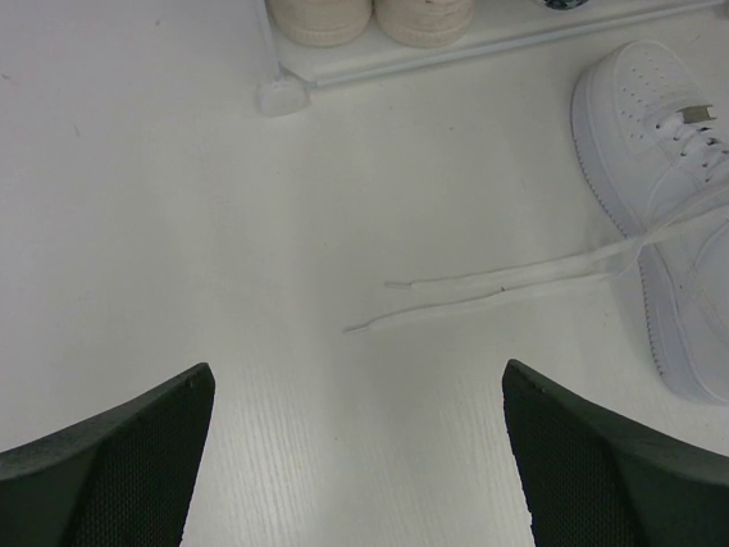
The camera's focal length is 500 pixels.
### i need the depth for the white sneaker at (x=657, y=163)
Give it in cm.
The scene depth at the white sneaker at (x=657, y=163) is 34.0 cm.

### Does the shoe at (x=310, y=22) lie closer than 80 cm to the tips of the claw?
yes

### left or right for the white sneaker at (x=657, y=163)
Relative to my fingers, the white sneaker at (x=657, y=163) is on my right.

